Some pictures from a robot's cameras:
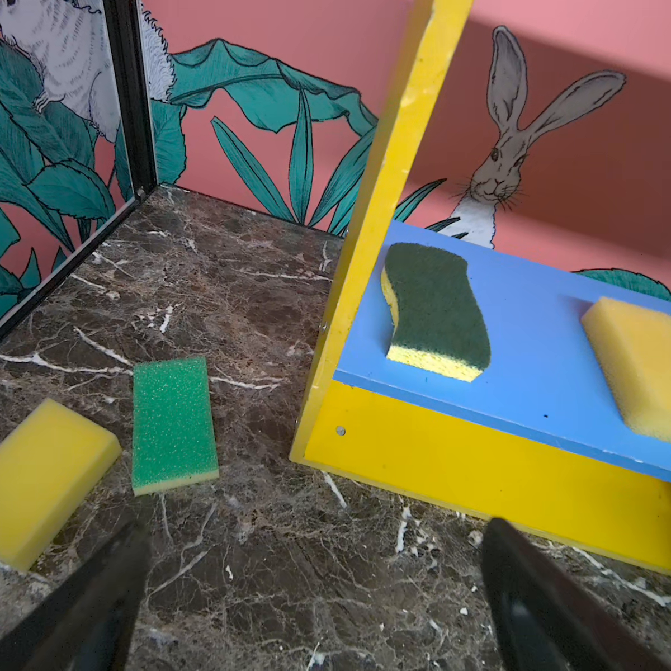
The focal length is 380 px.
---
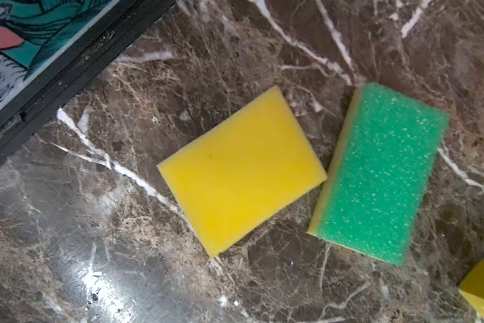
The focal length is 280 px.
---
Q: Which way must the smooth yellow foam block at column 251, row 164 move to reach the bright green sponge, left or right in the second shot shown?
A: right
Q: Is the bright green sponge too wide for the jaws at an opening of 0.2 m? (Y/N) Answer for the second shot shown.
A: N
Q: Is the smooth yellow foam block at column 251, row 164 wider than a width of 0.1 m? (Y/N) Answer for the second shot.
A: N
